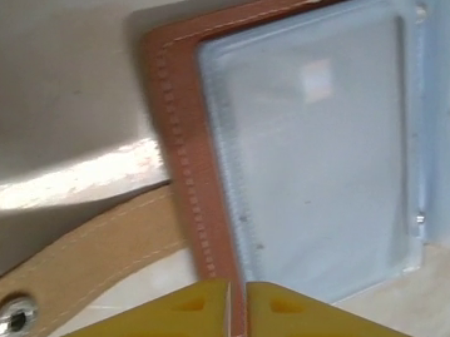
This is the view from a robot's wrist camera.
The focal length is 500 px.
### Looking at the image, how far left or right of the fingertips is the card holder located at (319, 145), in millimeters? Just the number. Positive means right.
21

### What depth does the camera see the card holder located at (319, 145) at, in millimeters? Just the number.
133

